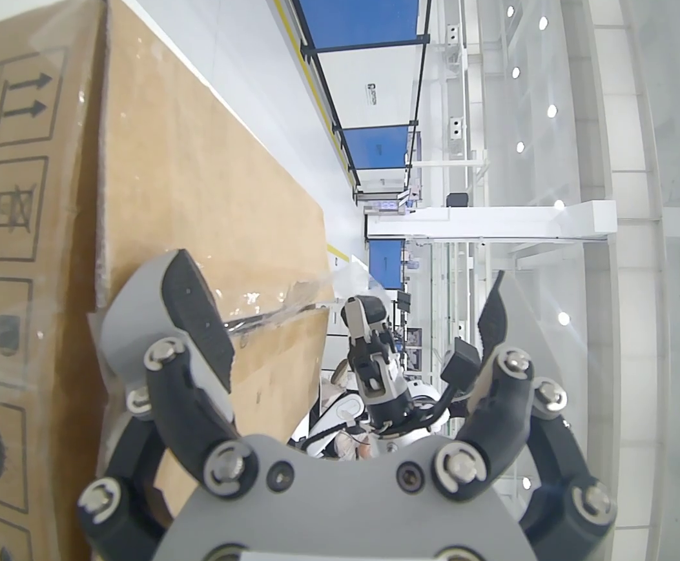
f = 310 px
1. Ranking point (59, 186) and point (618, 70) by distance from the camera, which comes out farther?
Point (618, 70)
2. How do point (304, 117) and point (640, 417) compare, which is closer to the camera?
Point (304, 117)
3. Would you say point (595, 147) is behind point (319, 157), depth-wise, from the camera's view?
Yes
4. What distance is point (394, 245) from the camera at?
About 6.75 m
